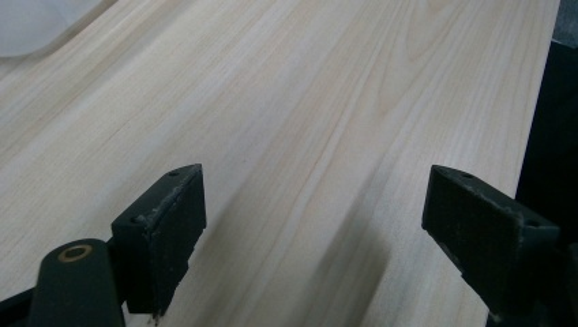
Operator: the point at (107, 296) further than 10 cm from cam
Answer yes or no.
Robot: no
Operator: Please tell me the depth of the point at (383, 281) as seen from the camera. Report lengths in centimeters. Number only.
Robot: 11.5
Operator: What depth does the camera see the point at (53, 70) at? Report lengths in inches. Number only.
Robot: 5.2
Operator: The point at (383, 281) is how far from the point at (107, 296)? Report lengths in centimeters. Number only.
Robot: 9.7
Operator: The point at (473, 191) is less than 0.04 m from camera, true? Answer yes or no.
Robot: no
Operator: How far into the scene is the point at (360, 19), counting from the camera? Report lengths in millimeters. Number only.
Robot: 163
